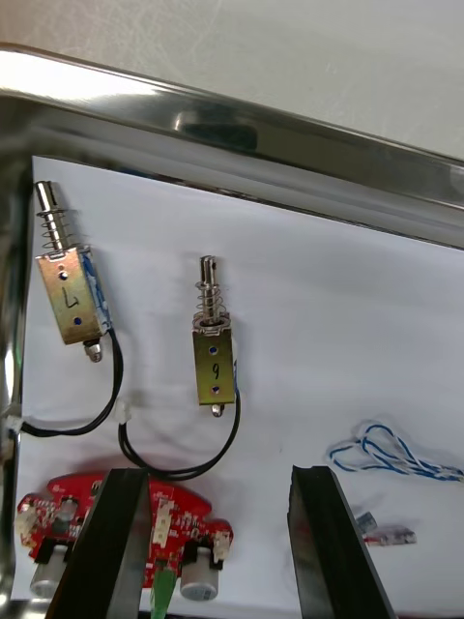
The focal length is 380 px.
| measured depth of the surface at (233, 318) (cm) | 14.1 |
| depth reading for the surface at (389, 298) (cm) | 14.2 |
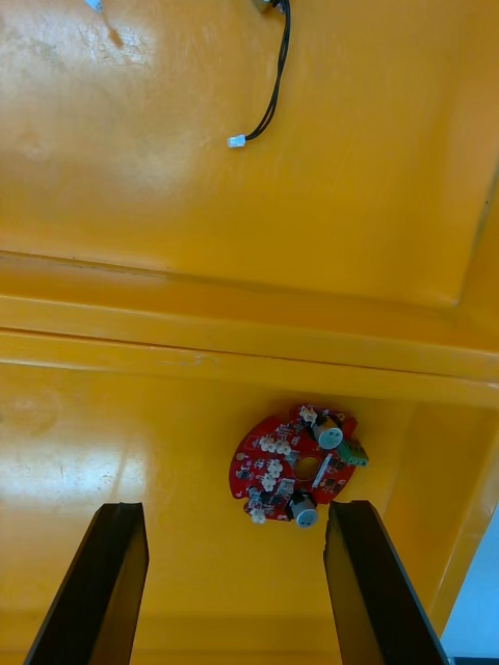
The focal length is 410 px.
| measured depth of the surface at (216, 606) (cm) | 31.7 |
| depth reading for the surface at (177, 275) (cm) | 23.5 |
